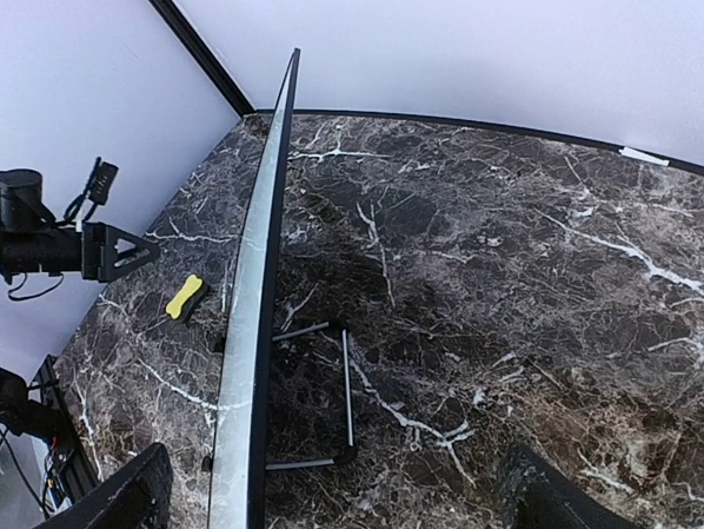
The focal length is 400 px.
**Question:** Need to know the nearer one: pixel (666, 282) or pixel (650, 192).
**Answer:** pixel (666, 282)

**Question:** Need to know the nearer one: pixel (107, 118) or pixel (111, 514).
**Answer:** pixel (111, 514)

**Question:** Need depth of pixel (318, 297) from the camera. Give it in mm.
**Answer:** 465

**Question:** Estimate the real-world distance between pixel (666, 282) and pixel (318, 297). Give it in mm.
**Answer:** 373

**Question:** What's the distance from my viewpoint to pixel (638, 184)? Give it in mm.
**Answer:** 362

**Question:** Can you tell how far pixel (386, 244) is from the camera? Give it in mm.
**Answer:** 466

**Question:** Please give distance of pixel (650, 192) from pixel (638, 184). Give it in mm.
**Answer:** 17

